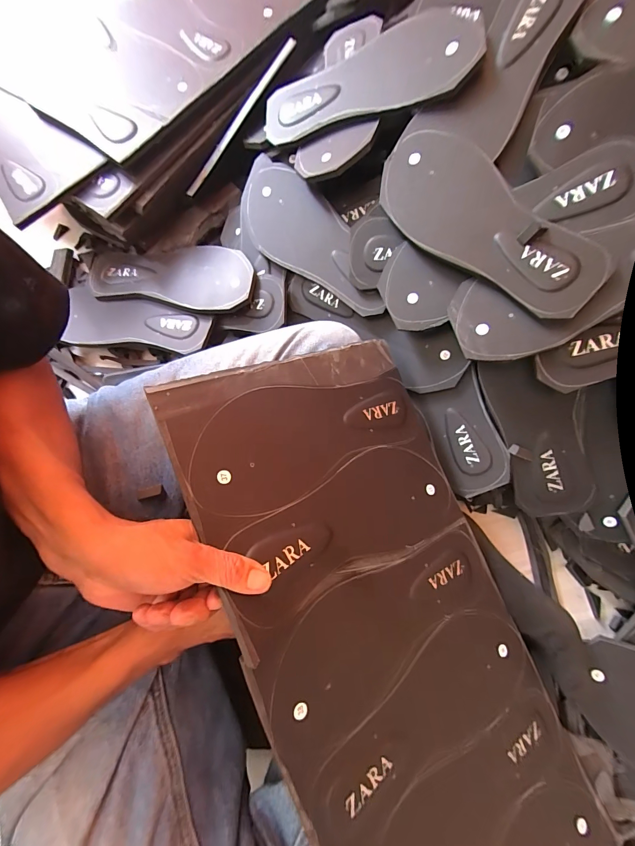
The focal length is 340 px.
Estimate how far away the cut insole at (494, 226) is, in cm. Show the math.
Opposite edges: (392, 152), (583, 307)
Actual span ≈ 24.3 cm
Span in pixels = √((583 − 392)² + (307 − 152)²) = 246 px
Depth = focal length × actual span ÷ span in pixels = 340 × 24.3 ÷ 246 = 33.6 cm
